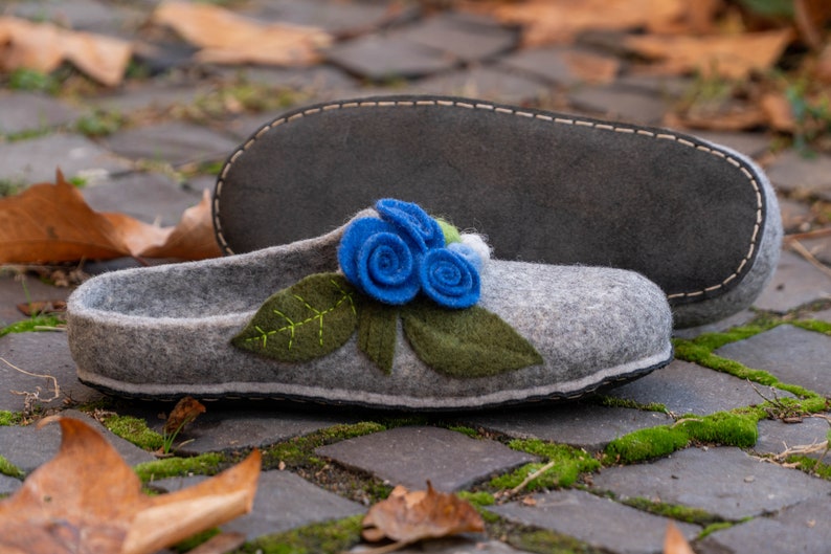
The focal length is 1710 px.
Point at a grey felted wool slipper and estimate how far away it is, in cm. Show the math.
Pixel: (369, 320)
Opposite edges: (68, 325), (671, 320)
Size in pixels = sqrt((671 - 68)^2 + (325 - 320)^2) = 603 px
Physical size ≈ 25.5 cm
Distance = focal length * physical size / size in pixels = 1710 * 25.5 / 603 = 72.3 cm
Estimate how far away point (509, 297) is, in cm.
73.6
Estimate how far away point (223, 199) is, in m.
0.87
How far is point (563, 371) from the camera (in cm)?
72.3
